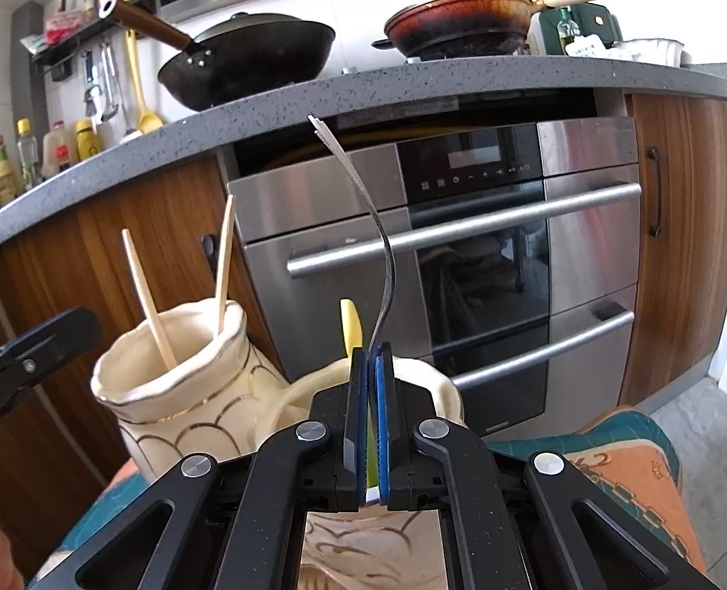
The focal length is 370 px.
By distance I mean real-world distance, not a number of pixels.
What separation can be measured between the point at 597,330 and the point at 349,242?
1.316 ft

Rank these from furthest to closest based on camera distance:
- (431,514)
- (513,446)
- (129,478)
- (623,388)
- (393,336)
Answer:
1. (623,388)
2. (393,336)
3. (129,478)
4. (513,446)
5. (431,514)

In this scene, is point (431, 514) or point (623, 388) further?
point (623, 388)

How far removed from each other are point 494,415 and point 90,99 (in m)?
1.231

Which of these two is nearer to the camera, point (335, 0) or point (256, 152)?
point (256, 152)

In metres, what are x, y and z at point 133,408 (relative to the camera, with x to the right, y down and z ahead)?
(-0.087, 0.045, 0.117)

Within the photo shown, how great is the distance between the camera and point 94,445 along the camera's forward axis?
51.1 cm

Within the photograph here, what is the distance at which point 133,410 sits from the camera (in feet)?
0.386

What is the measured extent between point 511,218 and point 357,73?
238mm

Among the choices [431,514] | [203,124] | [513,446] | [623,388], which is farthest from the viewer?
[623,388]

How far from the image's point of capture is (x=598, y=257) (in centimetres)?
48.9

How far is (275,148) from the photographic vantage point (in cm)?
44.6

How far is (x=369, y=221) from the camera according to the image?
16.81 inches

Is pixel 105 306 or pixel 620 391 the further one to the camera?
pixel 620 391

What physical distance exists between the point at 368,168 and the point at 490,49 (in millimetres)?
425

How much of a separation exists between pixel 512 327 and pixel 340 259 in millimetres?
285

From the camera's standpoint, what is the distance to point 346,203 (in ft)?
1.366

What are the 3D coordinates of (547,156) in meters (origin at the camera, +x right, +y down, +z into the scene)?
(0.244, -0.180, 0.420)

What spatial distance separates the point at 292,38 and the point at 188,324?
0.555 meters

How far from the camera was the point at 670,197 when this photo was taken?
1.533 ft

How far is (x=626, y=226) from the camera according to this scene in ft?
1.557

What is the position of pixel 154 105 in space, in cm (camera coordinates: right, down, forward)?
(-57.8, -50.2, 79.1)

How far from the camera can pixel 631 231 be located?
18.90 inches
